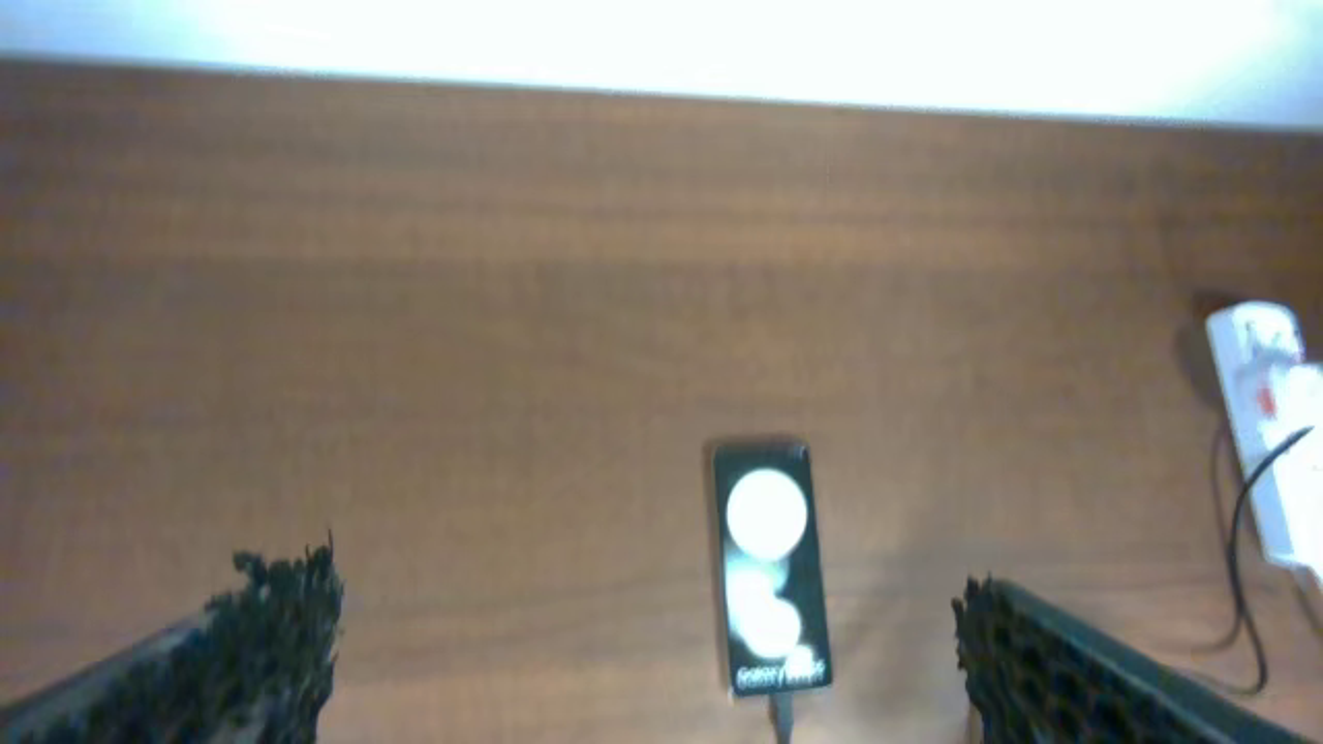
If we want the phone and the white power strip less likely to touch, which way should the phone be nudged sideways in the picture, right or left?
left
Which side of the photo, bottom or top, should a crop start from so that the phone disappears before the white power strip?
bottom
If the white power strip were nudged slightly to the left in the image, would the gap between it and the phone in the photo shrink?
yes
